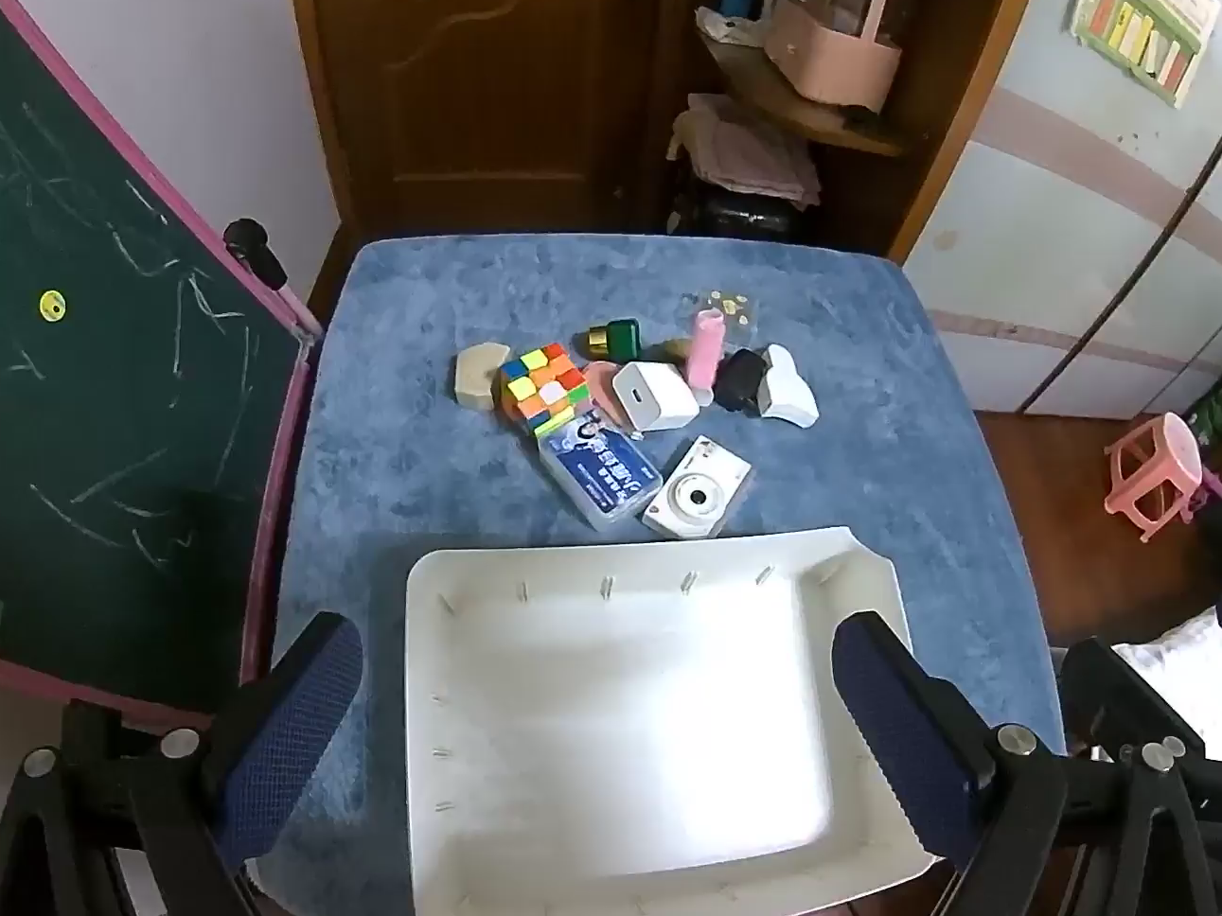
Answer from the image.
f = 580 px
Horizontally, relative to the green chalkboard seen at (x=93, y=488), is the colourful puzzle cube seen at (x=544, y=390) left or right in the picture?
right
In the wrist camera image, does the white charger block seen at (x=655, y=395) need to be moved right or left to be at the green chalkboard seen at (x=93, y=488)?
left
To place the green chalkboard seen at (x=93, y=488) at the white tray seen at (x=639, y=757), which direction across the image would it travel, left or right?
right
